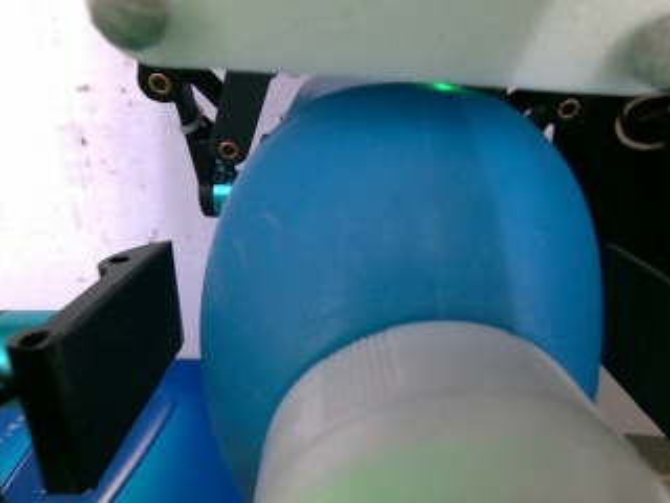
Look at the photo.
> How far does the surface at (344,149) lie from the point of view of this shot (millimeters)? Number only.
65
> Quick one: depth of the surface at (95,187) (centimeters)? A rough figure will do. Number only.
29
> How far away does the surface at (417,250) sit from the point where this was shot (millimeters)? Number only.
61
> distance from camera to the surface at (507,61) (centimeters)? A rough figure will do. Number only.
6
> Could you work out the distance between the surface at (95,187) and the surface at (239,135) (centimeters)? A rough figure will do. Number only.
21
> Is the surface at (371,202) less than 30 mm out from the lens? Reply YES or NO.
NO
